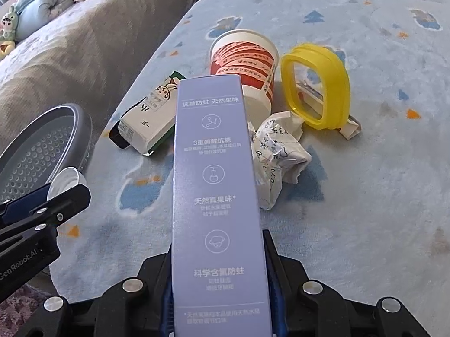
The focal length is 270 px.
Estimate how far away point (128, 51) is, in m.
0.87
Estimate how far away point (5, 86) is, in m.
0.51
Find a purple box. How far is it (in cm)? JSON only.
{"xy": [223, 334], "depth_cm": 7.1}
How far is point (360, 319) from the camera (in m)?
0.06
